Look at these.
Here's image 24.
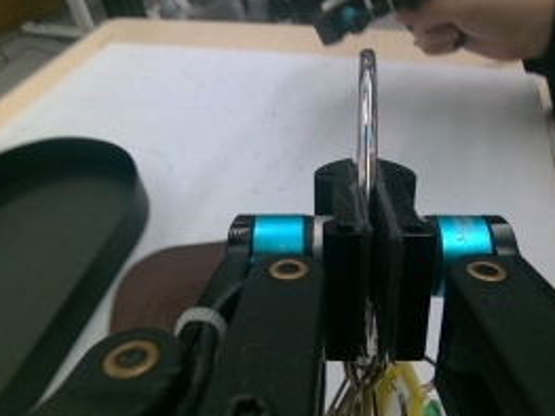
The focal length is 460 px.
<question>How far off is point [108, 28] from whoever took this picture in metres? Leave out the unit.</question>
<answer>0.66</answer>
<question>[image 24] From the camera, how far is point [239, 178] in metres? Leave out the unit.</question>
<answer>0.37</answer>
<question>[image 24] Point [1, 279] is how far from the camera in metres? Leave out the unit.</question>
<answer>0.32</answer>
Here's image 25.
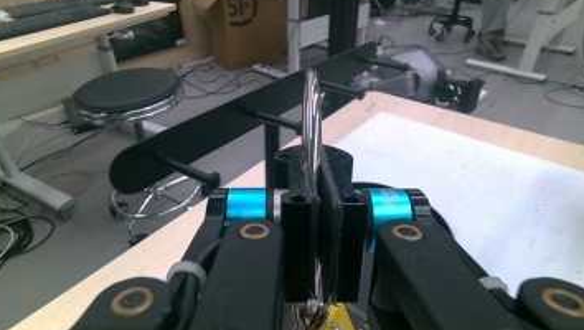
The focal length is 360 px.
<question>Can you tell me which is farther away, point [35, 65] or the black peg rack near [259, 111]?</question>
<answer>point [35, 65]</answer>
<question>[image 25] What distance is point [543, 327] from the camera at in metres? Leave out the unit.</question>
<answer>0.05</answer>
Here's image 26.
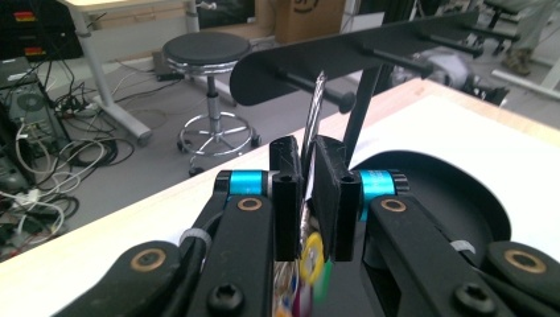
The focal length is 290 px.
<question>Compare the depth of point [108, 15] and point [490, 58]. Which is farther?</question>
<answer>point [490, 58]</answer>
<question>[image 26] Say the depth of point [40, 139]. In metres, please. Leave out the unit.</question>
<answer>1.23</answer>
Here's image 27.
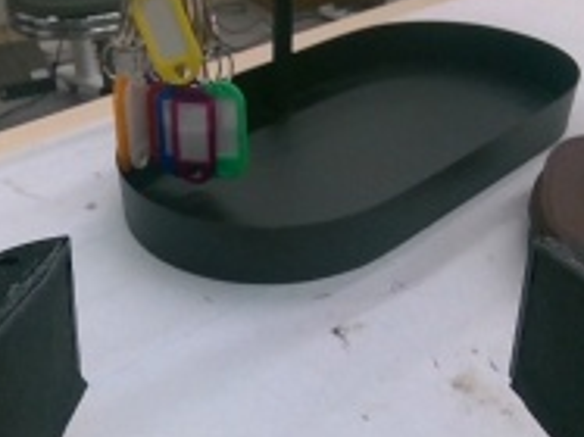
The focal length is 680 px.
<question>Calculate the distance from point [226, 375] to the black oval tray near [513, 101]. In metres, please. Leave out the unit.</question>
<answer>0.29</answer>
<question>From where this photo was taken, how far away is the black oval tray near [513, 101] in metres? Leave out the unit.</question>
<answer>0.45</answer>
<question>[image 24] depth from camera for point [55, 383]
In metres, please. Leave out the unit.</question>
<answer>0.26</answer>
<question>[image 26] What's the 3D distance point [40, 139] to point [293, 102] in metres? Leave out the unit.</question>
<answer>1.28</answer>
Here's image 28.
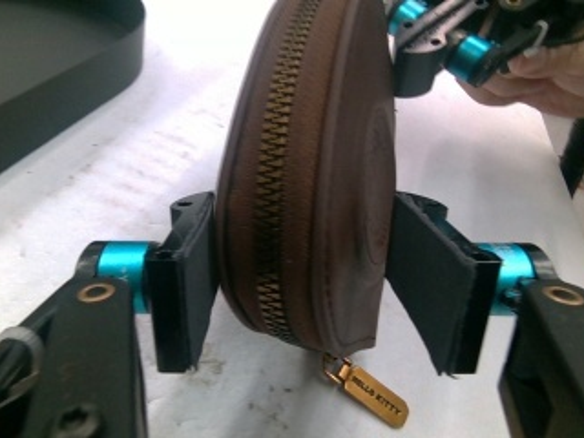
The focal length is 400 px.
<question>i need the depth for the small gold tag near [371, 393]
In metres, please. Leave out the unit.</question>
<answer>0.14</answer>
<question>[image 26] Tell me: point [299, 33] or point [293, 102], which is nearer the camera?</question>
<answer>point [293, 102]</answer>
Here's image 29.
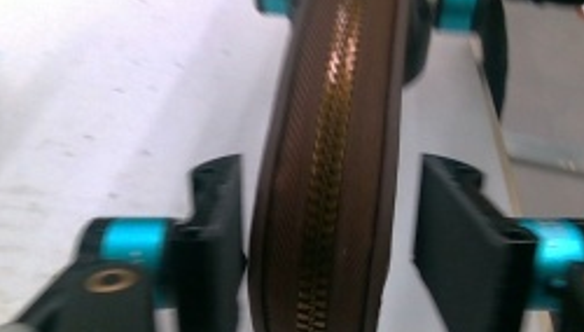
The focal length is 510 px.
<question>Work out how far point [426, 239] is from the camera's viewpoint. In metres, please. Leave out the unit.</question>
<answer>0.11</answer>
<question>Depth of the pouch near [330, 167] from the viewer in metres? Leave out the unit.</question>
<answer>0.09</answer>
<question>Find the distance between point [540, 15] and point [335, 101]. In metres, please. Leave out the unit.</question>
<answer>2.19</answer>
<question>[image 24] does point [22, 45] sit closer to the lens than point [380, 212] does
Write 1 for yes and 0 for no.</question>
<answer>0</answer>
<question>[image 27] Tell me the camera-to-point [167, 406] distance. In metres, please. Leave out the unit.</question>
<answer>0.23</answer>
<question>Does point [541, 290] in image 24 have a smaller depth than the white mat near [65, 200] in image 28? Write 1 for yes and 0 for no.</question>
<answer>1</answer>
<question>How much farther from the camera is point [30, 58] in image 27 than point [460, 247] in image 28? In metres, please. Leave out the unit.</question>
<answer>2.10</answer>
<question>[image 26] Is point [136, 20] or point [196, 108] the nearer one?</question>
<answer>point [136, 20]</answer>
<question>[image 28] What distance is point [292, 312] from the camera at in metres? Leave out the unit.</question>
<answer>0.09</answer>
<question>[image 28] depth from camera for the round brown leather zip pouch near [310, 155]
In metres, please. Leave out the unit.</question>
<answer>0.08</answer>
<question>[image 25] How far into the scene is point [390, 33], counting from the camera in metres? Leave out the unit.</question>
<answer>3.18</answer>
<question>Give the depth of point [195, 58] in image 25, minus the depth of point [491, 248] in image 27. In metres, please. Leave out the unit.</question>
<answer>2.34</answer>
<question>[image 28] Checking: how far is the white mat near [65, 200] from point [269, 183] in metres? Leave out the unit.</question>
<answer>0.12</answer>
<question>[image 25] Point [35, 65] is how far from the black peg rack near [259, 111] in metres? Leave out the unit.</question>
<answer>1.56</answer>
